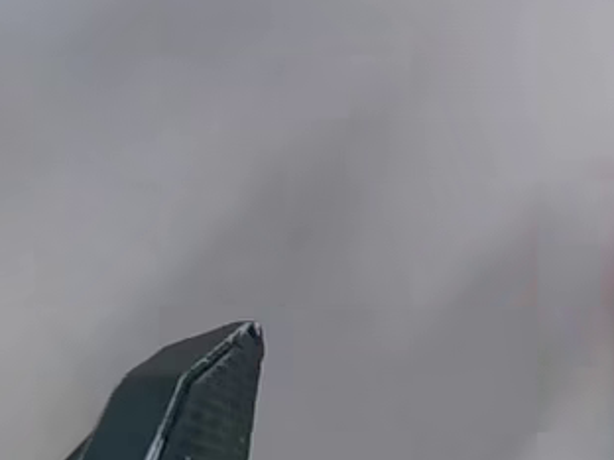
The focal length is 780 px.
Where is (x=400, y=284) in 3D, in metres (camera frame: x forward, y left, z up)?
(0.140, -0.017, -0.010)

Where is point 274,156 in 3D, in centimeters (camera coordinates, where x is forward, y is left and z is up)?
(14.5, 0.6, 1.3)

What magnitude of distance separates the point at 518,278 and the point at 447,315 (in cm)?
1.8

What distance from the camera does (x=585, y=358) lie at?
0.468 feet

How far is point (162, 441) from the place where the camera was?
6.9 centimetres

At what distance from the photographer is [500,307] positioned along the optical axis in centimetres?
14.3

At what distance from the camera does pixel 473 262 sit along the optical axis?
145 mm

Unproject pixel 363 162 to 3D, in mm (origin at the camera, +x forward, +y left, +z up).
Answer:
(148, -11, 13)

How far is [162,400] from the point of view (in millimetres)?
74

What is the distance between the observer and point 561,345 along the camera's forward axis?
0.142 m

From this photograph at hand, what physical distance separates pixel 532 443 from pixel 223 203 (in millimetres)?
69

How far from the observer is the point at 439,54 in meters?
0.164

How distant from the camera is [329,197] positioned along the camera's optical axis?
0.144 metres

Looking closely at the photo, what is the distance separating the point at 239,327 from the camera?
98 millimetres
